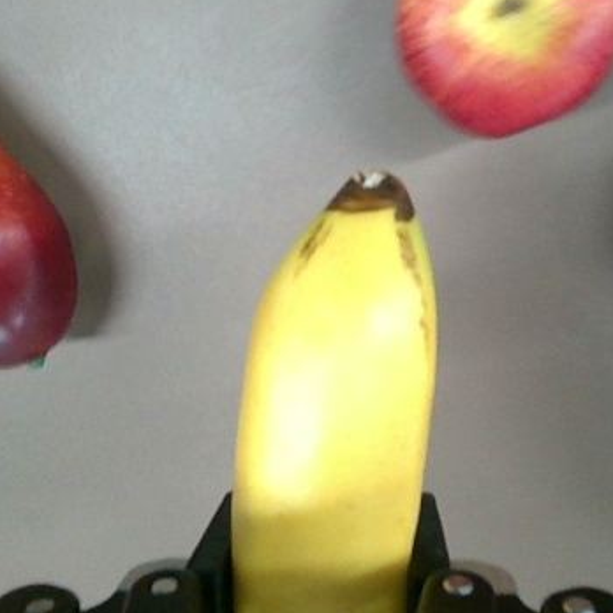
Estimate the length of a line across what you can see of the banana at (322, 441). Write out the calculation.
Real span ~ 3.5 cm
Edge pixels: (239, 432), (424, 454)
Span in pixels = sqrt((424 - 239)**2 + (454 - 432)**2) = 186 px
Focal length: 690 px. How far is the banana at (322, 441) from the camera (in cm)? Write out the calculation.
Depth = focal length * real span / span in pixels = 690 * 3.5 / 186 = 13.0 cm
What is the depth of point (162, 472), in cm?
32.6
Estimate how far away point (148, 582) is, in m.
0.119
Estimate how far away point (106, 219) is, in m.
0.290
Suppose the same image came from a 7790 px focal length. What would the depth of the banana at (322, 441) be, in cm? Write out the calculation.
Depth = focal length * real span / span in pixels = 7790 * 3.5 / 186 = 146.6 cm
